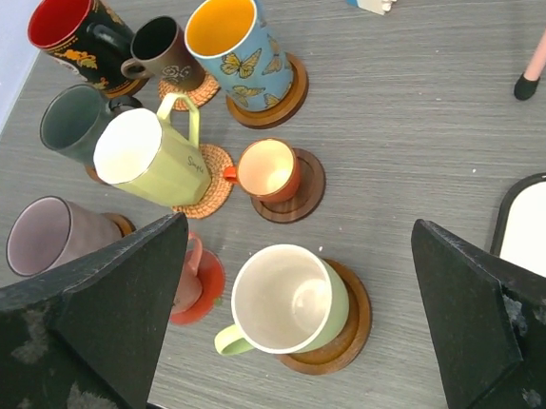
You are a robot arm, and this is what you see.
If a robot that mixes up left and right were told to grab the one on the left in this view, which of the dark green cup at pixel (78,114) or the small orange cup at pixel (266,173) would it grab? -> the small orange cup
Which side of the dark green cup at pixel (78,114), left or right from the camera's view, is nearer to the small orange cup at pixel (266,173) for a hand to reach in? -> right
